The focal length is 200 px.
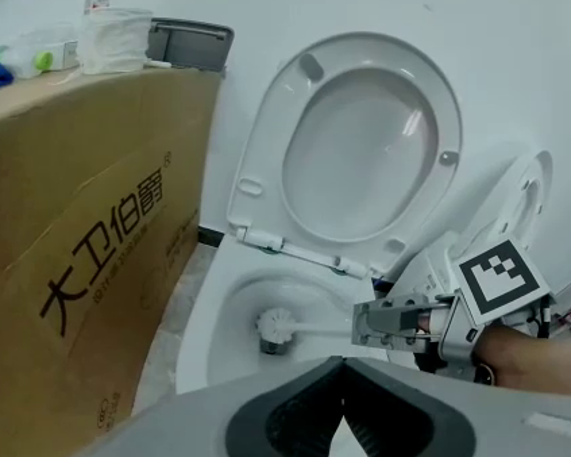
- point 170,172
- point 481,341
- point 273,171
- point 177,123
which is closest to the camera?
point 481,341

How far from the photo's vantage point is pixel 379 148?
0.303 m

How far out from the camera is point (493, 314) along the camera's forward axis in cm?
8.9

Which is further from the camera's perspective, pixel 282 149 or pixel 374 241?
pixel 374 241

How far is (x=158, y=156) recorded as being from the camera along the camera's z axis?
0.395m

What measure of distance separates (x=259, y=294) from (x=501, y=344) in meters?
0.423

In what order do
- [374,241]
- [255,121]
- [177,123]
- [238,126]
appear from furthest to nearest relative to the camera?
[238,126] > [177,123] > [374,241] > [255,121]

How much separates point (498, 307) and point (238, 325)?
45.1 cm

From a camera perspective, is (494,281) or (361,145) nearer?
(494,281)

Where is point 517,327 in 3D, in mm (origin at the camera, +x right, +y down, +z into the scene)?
(188, 77, 86)

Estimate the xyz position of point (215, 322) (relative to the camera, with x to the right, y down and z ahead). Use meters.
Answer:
(-0.110, 0.136, 0.289)

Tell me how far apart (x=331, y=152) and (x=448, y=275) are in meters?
0.571

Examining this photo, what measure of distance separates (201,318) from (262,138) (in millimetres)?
275

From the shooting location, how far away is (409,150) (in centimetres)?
29.5

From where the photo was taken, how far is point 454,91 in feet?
0.744

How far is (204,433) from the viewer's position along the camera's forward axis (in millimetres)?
43

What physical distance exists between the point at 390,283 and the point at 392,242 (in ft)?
2.201

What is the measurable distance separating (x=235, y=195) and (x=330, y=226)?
177 millimetres

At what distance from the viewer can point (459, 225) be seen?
2.137 feet

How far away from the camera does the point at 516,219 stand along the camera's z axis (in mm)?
493

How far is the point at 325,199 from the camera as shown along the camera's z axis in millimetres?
357

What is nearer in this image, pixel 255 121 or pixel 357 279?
pixel 255 121

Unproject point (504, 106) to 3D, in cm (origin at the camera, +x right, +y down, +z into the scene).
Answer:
(65.7, -44.4, 38.3)
